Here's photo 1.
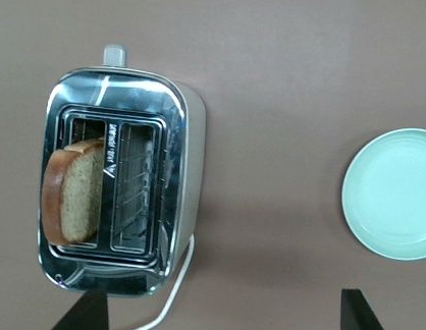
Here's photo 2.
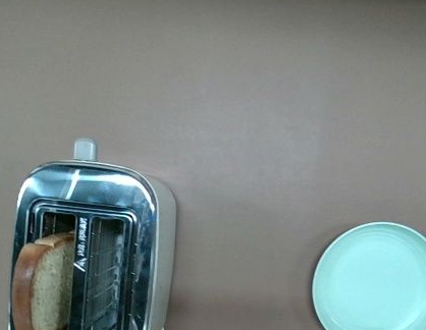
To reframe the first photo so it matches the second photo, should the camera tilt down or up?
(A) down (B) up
B
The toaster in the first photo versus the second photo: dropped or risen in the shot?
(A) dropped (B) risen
B
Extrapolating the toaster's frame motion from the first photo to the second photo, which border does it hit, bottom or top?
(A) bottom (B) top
A
